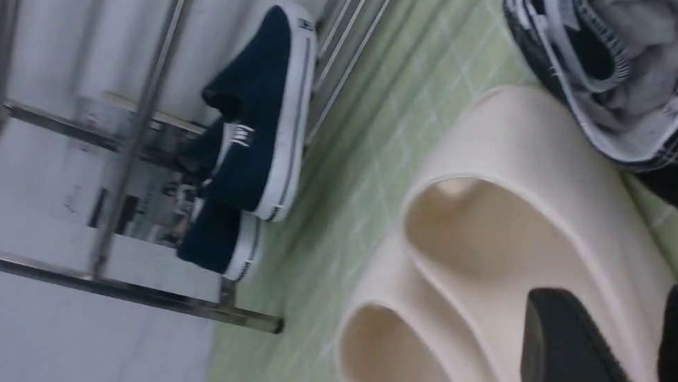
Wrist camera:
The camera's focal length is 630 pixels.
Q1. The spot at <149, 177> to the spot at <73, 296>, how far (centimeters)? No need to be exact. Don't use digits.
A1. thirty centimetres

Q2. The spot at <293, 228> to the spot at <525, 264>, how far (centimeters)? No need to be exact. Don't use digits.
A2. fifty-three centimetres

Q3. The spot at <602, 60> to the spot at <506, 170>, how far (centimeters)? No need to be exact. Don't use digits.
A3. seven centimetres

Q4. Guess how far the spot at <602, 60> is from the lens. Report lengths in centimeters. No need to be exact. Don't use digits.
A4. twenty-seven centimetres

